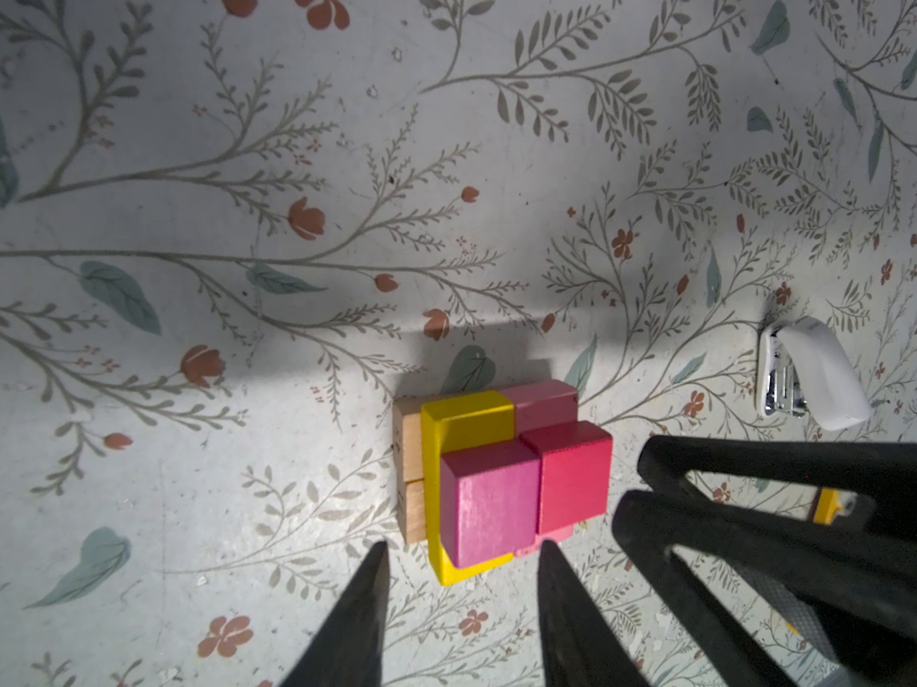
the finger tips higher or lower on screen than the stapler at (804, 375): Lower.
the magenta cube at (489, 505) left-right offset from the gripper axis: Right 0.009 meters.
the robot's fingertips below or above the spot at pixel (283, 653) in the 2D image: Above.
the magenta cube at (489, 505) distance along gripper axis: 0.025 meters.
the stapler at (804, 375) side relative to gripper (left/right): Right.
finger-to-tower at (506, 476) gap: 0.033 meters.
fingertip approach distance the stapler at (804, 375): 0.123 meters.
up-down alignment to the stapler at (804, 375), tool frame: Down 0.024 meters.
